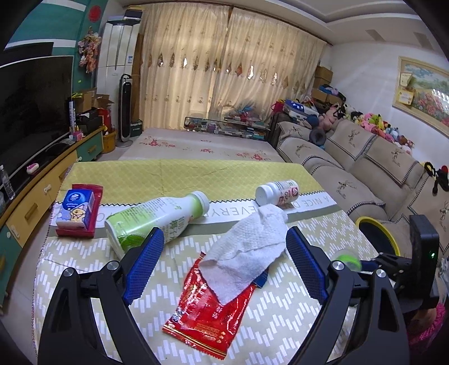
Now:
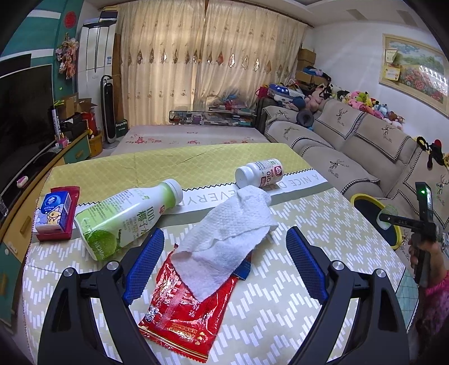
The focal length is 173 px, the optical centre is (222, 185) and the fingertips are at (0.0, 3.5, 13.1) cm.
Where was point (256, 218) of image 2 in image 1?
[276, 234]
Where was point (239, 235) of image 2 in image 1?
[260, 248]
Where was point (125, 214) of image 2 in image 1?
[159, 222]
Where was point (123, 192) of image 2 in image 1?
[155, 199]
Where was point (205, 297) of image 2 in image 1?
[228, 301]
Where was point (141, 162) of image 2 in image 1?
[167, 170]
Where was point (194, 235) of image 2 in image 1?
[220, 246]
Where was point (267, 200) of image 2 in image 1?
[284, 218]
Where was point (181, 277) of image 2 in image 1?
[208, 283]
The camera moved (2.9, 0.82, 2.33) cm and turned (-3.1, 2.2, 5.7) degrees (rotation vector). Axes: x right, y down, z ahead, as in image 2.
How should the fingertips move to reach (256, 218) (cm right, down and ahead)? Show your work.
Match in image 1: (276, 234)
Lens distortion: too large to triangulate
Depth by eye: about 20.0 cm
Right of the camera = (x - centre x) * depth / focal length = (256 - 222) * 20.0 / 173 = 3.9 cm
Down from the camera = (y - centre y) * depth / focal length = (218 - 185) * 20.0 / 173 = 3.8 cm
From the fingertips = (right, down, depth) - fingertips = (3.9, 3.8, 20.0) - (0.0, 3.5, 13.1) = (3.9, 0.3, 6.9) cm
If I closed now, would that point be between the fingertips? no
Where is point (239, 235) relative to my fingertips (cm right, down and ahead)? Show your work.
Match in image 1: (260, 248)
Lens distortion: too large to triangulate
Depth by eye: about 18.9 cm
Right of the camera: about 1.8 cm
Down from the camera: about 5.7 cm
From the fingertips = (right, down, depth) - fingertips = (1.8, 5.7, 18.9) - (0.0, 3.5, 13.1) = (1.8, 2.2, 5.8) cm
If I closed now, would that point be between the fingertips? no
